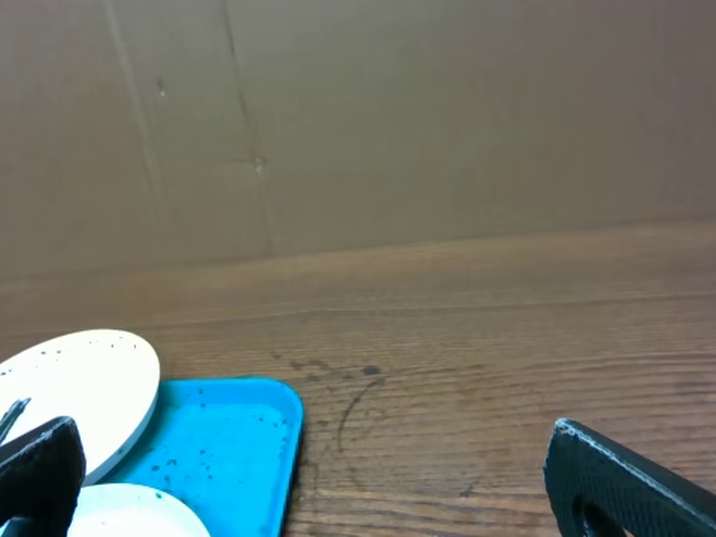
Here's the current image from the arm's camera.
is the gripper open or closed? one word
open
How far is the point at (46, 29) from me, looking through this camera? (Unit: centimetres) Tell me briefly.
The distance from the camera to the point at (46, 29) is 53.1 centimetres.
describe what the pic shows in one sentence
Two white round dishes with dark specks sit on a blue tray on a brown wood-grain table, with a plain brownish wall behind and dark gripper fingers at the lower edges.
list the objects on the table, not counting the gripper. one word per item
plates, tray
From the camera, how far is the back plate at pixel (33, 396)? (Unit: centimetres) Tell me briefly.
The distance from the camera to the back plate at pixel (33, 396) is 39.3 centimetres.
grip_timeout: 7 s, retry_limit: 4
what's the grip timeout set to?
7 s
